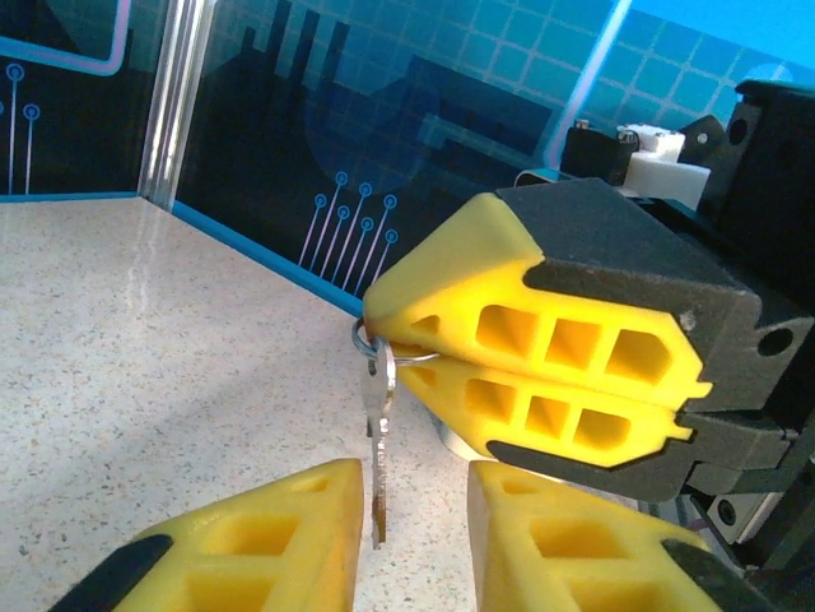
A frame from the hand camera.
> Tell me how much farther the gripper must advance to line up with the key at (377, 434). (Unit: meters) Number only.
0.007
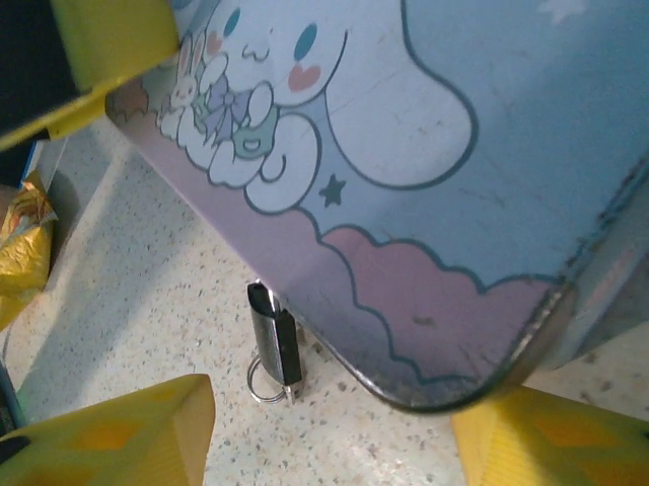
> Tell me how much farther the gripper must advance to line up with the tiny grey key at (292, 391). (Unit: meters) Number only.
0.051
